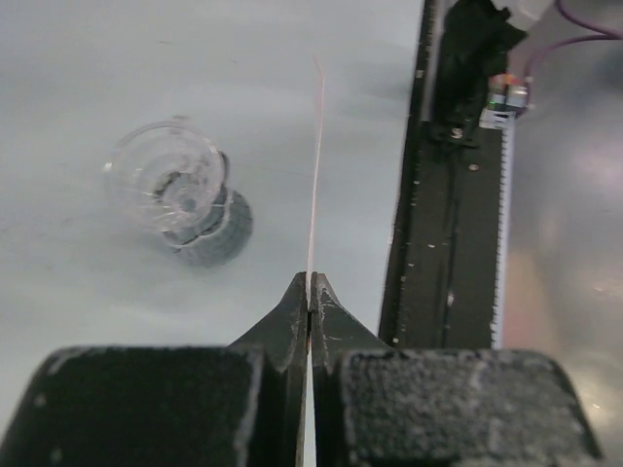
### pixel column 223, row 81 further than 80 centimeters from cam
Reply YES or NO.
NO.

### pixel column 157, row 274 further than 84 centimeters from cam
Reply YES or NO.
NO.

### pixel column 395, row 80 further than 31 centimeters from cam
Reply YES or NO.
YES.

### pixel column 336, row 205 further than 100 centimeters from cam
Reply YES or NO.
NO.

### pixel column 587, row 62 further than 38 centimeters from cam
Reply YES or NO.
YES.

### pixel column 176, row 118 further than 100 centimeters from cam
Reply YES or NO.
NO.

